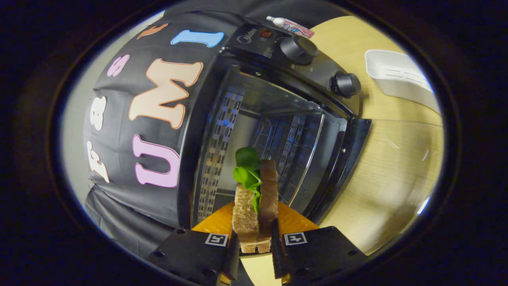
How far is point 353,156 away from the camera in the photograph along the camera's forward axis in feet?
0.412

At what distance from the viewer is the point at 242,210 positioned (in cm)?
8.9

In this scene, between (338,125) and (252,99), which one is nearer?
(338,125)

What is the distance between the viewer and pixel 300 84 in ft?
0.313

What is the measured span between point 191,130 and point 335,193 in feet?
0.575

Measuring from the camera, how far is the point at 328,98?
10.6cm

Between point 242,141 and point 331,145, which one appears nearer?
point 331,145

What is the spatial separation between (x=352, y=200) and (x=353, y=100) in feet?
0.485

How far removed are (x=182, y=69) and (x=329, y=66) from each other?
25.72 inches

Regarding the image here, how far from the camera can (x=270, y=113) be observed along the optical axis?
0.820 feet

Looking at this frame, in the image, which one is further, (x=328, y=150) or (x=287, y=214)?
(x=328, y=150)

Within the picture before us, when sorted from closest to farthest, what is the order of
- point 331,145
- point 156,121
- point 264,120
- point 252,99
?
point 331,145 < point 252,99 < point 264,120 < point 156,121

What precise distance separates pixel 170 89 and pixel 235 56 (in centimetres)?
59.3

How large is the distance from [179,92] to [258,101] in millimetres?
513

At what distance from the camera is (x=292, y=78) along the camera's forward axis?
0.298ft

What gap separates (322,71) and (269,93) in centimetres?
6.4

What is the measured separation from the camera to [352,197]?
5.02 inches

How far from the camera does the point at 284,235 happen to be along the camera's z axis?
0.202 feet

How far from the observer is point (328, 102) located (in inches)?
4.35

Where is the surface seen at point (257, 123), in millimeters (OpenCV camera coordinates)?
(-1, -72, 322)

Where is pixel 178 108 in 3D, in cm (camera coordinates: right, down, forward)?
(-36.0, -20.8, 49.0)

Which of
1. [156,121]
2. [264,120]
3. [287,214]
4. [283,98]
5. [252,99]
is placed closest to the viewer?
[287,214]

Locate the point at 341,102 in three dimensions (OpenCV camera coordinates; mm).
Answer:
(89, -55, 109)
